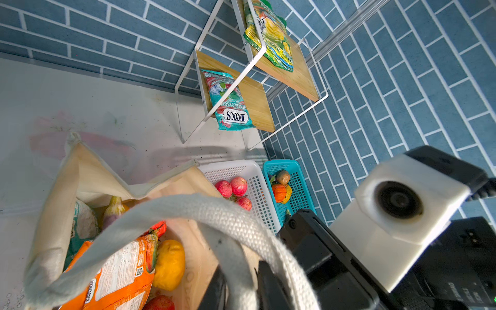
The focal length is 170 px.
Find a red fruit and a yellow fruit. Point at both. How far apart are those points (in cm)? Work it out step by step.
Red fruit: pixel (238, 182), depth ~ 56.7 cm
Yellow fruit: pixel (171, 257), depth ~ 31.4 cm
Gap in the image plane ~ 15.8 cm
Depth gap = 56.7 - 31.4 = 25.3 cm
Distance = sqrt(gap in the image plane**2 + depth gap**2) = sqrt(15.8**2 + 25.3**2) = 29.8 cm
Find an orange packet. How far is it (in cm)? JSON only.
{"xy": [119, 287], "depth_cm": 24.7}
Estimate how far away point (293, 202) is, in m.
0.812
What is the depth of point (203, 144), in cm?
60.3
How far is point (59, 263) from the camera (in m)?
0.143
